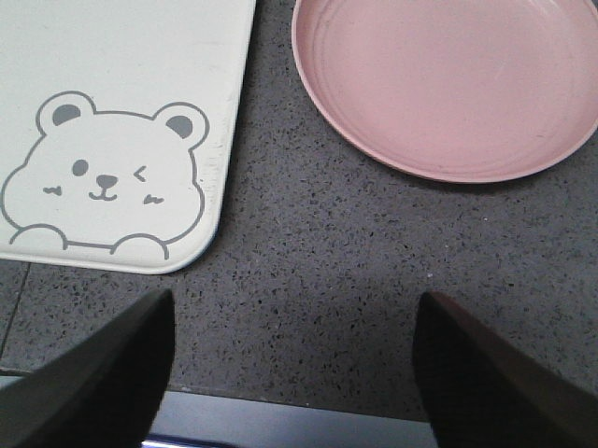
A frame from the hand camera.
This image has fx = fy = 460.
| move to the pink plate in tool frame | 10.4 centimetres to the right, 3.4 centimetres up, 20.8 centimetres forward |
